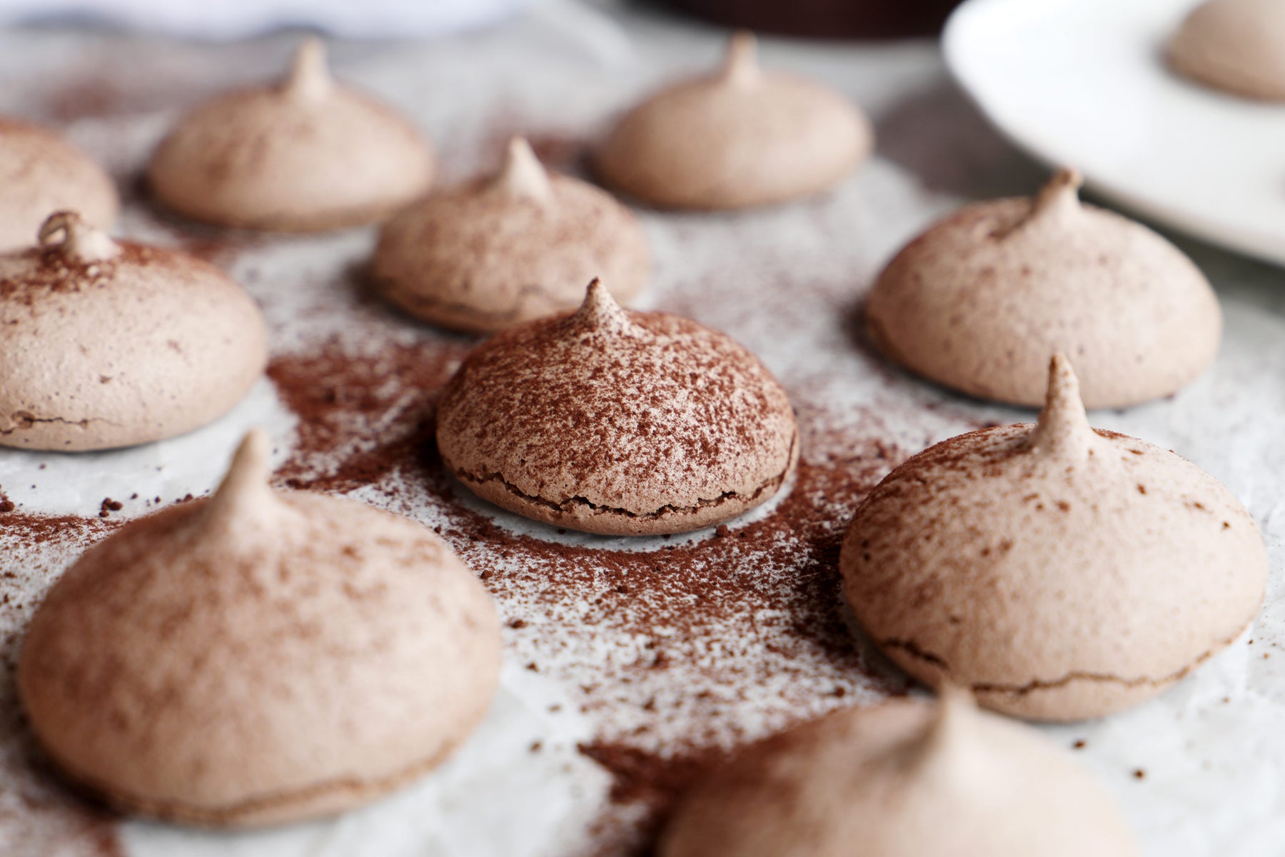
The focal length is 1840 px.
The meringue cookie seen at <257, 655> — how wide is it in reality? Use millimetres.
50 millimetres
